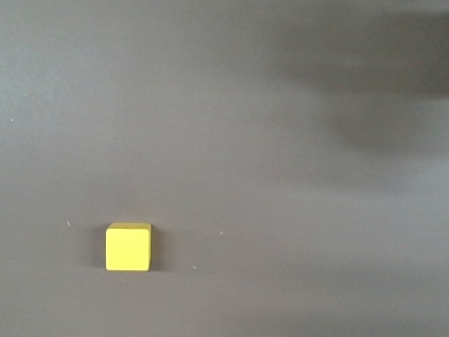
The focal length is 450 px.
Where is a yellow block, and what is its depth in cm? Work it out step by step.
Location: (128, 239)
Endpoints: (128, 223), (128, 270)
Size in pixels = 270 - 223 = 47 px
Physical size ~ 5.5 cm
Distance from the camera = focal length * physical size / size in pixels = 450 * 5.5 / 47 = 52.7 cm
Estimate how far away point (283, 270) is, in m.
0.566
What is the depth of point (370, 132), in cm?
53.8
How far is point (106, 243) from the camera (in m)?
0.516
